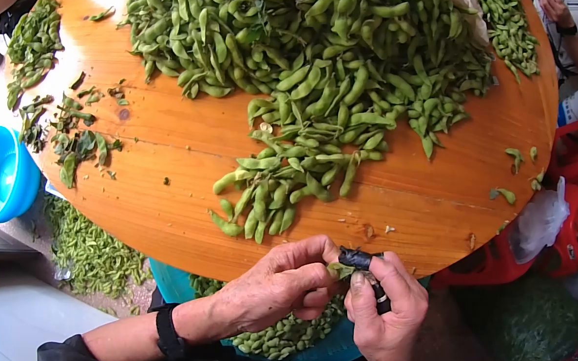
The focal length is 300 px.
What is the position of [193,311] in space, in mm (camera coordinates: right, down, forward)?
(-87, 124, 251)

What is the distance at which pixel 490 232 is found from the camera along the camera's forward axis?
353 mm

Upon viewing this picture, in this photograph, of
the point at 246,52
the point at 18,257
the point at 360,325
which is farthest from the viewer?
the point at 18,257

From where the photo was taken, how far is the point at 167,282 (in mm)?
355

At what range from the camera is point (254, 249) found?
0.318 meters

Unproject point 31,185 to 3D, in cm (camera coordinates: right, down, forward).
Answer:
(-102.2, 3.7, 86.8)

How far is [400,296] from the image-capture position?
0.231 metres

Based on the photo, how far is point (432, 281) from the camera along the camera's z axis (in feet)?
3.459

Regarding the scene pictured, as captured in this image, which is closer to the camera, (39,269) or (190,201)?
(190,201)

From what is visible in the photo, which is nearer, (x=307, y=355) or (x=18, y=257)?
(x=307, y=355)

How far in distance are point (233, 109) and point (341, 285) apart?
0.232 m

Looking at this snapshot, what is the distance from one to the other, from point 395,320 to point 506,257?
0.722 metres

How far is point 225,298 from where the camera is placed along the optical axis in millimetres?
247

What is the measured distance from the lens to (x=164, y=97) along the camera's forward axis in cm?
33.9

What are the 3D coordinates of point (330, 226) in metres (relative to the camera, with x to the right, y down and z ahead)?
(0.047, 0.051, 0.332)

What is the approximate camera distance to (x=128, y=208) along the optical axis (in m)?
0.308

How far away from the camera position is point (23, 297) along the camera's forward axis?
2.646 feet

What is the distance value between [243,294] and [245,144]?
17.0cm

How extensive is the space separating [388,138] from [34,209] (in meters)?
1.347

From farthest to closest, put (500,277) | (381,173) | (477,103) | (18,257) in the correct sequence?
(18,257)
(500,277)
(477,103)
(381,173)

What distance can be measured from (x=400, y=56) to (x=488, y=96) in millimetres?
190

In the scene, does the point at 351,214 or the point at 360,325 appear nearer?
the point at 360,325

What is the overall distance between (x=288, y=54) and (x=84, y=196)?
305 millimetres
